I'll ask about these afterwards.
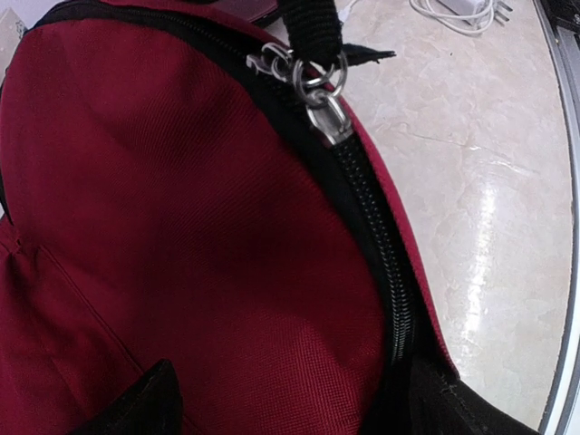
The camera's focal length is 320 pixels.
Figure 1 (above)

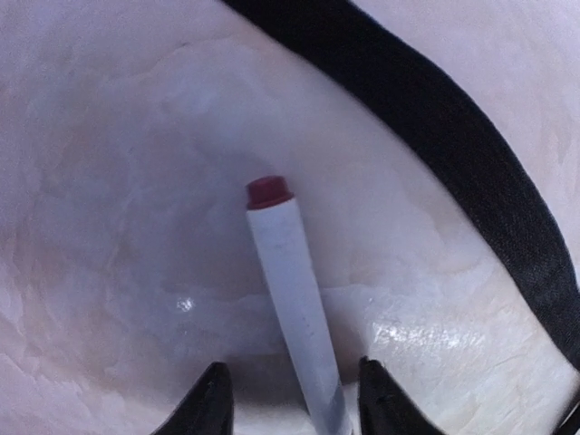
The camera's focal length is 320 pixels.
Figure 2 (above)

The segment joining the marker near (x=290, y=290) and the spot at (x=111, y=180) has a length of 62 mm.
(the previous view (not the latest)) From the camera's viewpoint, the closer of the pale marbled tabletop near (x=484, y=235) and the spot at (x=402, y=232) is the spot at (x=402, y=232).
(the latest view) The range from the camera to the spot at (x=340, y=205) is 88 mm.
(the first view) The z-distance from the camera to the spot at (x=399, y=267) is 85 mm.
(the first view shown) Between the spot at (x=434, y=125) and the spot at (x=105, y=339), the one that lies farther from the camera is the spot at (x=434, y=125).
